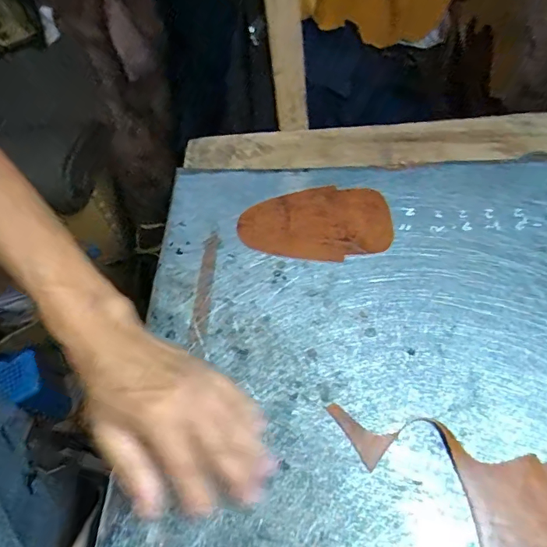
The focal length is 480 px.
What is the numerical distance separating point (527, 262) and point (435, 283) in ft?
0.306

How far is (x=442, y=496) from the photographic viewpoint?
35.1 cm

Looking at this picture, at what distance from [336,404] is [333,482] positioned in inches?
2.41

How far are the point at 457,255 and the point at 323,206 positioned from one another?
0.152 metres

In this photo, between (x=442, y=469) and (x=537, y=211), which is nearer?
(x=442, y=469)

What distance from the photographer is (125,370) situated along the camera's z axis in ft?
1.082

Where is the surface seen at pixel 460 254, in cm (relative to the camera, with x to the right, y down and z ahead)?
(19.2, -2.0, 48.4)

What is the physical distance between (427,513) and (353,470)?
2.33 inches

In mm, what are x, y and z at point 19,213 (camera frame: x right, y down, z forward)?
(-181, -43, 342)

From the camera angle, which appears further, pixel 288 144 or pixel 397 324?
pixel 288 144

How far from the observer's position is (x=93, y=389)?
32.8 cm

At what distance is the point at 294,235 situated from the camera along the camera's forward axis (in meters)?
0.519

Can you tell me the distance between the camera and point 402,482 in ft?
1.182

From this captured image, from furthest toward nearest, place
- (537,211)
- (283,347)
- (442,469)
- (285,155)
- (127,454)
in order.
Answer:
1. (285,155)
2. (537,211)
3. (283,347)
4. (442,469)
5. (127,454)

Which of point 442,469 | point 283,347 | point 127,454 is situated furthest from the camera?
point 283,347

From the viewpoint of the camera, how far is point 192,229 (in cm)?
53.7

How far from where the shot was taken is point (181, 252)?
0.518m

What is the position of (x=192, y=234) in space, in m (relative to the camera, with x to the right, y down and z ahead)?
(-0.091, -0.044, 0.533)

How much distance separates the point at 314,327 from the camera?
45.0 centimetres

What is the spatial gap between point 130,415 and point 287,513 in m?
0.140

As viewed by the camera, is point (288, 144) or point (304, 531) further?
point (288, 144)

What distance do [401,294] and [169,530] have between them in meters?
0.283

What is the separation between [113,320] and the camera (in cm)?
35.4
